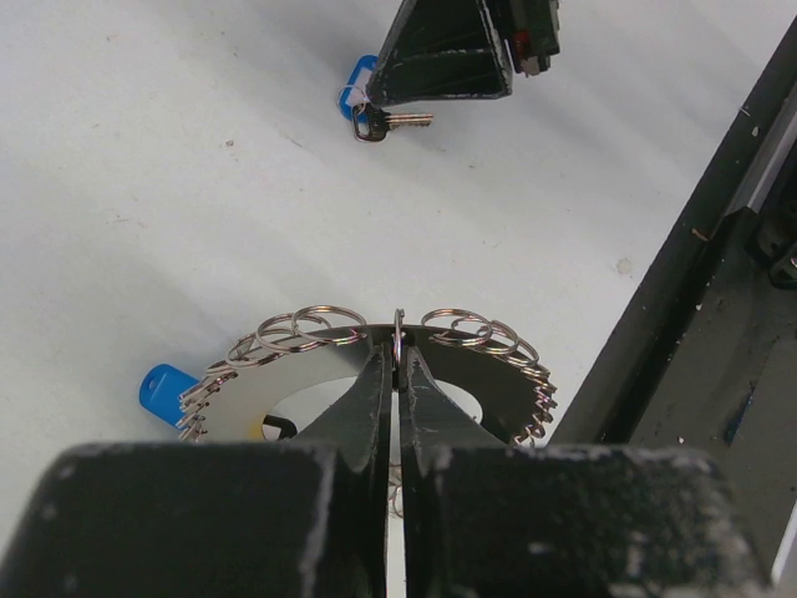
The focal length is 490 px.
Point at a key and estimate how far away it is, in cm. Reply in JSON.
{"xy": [380, 121], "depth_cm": 29.2}
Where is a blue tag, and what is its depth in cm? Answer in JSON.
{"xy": [162, 389], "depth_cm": 22.2}
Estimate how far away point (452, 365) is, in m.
0.165
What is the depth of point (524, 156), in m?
0.320
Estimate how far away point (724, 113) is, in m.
0.380
